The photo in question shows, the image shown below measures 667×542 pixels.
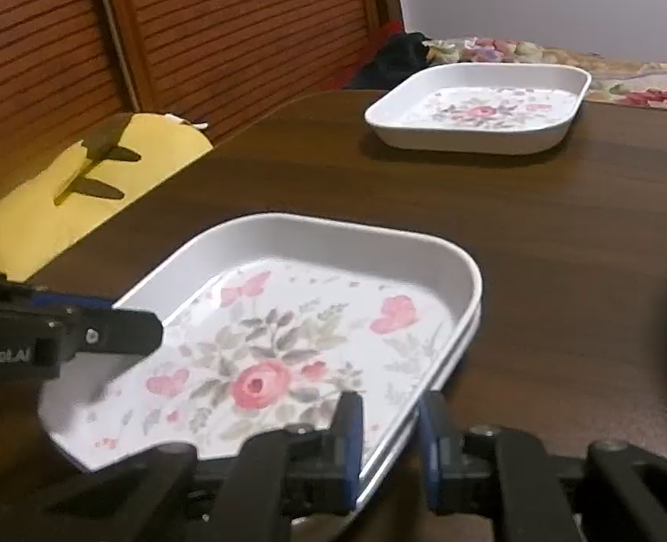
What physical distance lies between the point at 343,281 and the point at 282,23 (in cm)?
101.3

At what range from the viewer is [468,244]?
0.874 ft

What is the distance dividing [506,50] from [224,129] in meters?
0.747

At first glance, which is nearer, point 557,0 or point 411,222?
point 411,222

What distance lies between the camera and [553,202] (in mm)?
281

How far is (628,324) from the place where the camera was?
19.8 centimetres

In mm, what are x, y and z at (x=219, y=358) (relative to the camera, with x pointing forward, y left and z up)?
(197, 40, -30)

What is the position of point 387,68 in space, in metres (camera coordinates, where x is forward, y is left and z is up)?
(1.229, -0.114, 0.451)

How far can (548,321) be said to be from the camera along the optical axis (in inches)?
8.29

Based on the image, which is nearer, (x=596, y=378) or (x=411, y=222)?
(x=596, y=378)

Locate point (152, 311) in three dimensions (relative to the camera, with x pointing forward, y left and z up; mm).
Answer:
(218, 71, -16)

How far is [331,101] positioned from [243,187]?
16.4 centimetres

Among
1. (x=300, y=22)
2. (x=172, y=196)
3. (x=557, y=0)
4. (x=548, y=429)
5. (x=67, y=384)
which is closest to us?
(x=548, y=429)

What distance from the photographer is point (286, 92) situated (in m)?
1.140

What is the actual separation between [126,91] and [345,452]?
90.3 cm

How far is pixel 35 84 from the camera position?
74.3 centimetres

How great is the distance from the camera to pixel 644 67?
118.1cm

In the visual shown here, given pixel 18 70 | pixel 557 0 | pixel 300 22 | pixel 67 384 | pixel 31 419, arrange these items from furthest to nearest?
pixel 557 0 > pixel 300 22 > pixel 18 70 > pixel 31 419 > pixel 67 384

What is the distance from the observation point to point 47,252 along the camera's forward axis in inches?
24.57

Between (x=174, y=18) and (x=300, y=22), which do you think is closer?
(x=174, y=18)

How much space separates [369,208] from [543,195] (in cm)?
9.5

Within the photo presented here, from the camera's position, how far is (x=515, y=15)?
6.450 ft

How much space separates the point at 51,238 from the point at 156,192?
12.08 inches
